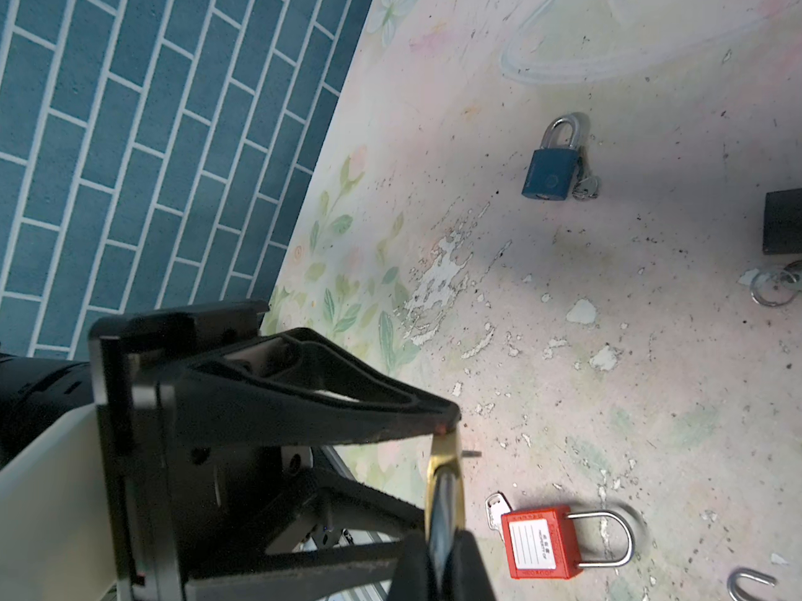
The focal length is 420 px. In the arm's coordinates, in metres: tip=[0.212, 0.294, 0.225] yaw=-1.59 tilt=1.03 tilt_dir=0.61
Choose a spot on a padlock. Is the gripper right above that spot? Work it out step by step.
Padlock: pixel (538, 533)
Where the gripper would land: (690, 490)
Offset right in the picture ≈ -0.089 m
Offset up in the picture ≈ -0.028 m
Picture right, in the arm's axes = (cos(yaw), sin(yaw)) = (cos(-1.59), sin(-1.59)) = (-0.019, -1.000)
Picture up, in the arm's axes = (-sin(yaw), cos(yaw)) = (1.000, -0.019)
Move = offset right · picture right + offset up · picture up = -0.089 · (-0.019, -1.000) + (-0.028) · (1.000, -0.019) = (-0.026, 0.090) m
New position = tip + move = (0.212, 0.294) + (-0.026, 0.090) = (0.186, 0.384) m
Distance to move = √((-0.026)² + 0.090²) = 0.094 m
Lined up (within 0.02 m)? 0.094 ≥ 0.02, so no
